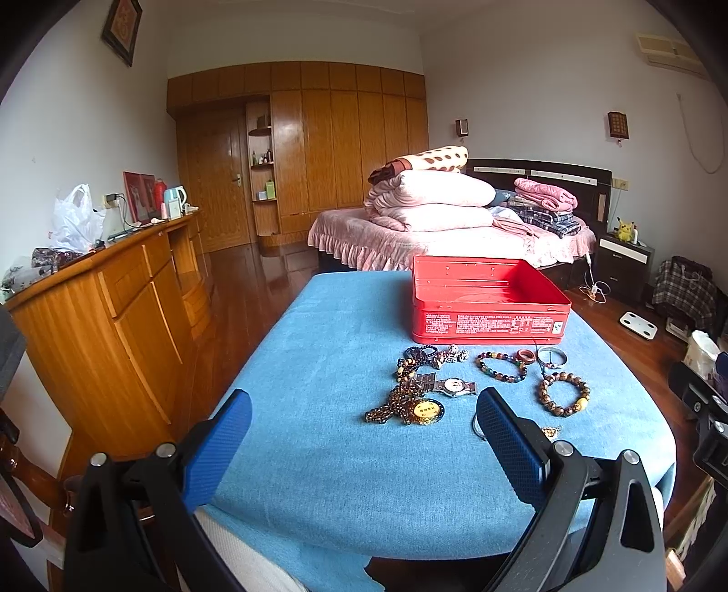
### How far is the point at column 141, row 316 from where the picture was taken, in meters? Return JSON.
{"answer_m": 0.720}

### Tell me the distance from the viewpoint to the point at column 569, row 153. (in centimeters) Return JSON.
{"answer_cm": 180.6}

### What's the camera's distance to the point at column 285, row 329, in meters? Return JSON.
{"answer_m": 0.449}

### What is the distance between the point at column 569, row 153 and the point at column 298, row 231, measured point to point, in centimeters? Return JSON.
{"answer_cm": 328.9}

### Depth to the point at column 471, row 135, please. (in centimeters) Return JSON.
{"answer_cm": 286.0}

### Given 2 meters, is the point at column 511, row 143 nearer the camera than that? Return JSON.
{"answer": false}

